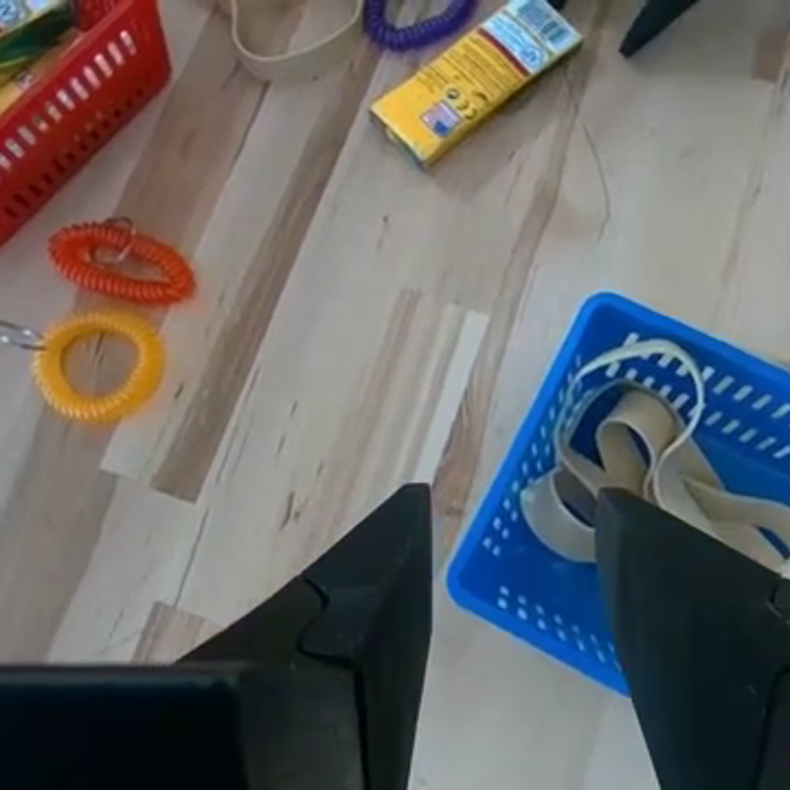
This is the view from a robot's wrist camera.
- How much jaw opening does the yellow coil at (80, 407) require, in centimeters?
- 5.3 centimeters
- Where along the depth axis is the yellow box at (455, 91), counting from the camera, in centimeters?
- 30.7 centimeters
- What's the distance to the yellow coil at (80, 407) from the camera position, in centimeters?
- 29.2 centimeters
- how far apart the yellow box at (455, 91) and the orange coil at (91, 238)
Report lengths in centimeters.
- 17.0 centimeters
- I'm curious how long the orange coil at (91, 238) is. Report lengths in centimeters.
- 6.4 centimeters
